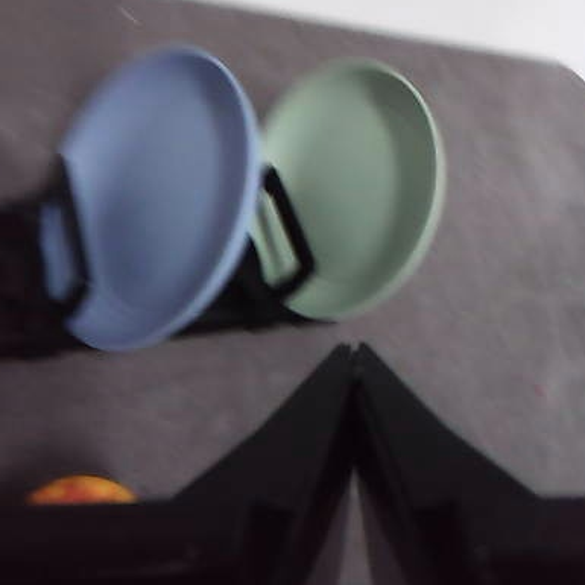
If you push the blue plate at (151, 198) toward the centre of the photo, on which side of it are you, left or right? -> left
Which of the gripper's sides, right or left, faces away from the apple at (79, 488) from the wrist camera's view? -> right
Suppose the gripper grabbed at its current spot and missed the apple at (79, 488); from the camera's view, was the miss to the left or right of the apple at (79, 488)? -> right
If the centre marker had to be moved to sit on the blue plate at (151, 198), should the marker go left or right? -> left
